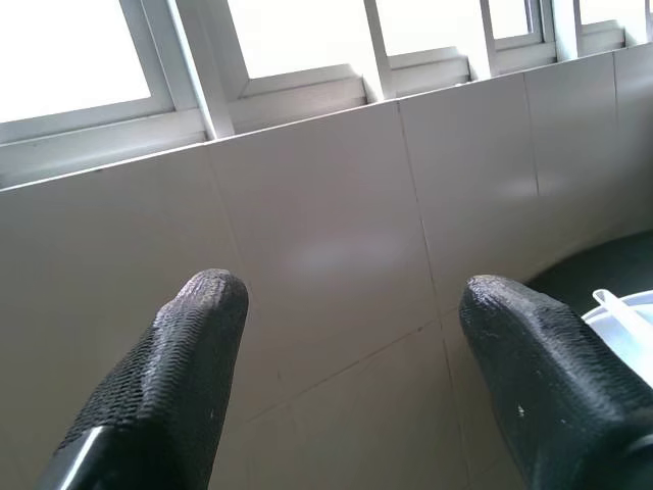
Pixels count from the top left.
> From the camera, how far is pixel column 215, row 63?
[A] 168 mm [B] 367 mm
B
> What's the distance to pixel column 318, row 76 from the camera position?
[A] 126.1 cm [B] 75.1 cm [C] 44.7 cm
C
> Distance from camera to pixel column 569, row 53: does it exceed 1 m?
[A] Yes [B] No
B
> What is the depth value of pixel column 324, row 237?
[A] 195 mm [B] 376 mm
B
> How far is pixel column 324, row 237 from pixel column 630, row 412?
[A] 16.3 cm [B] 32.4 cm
B
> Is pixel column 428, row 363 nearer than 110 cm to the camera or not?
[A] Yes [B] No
A
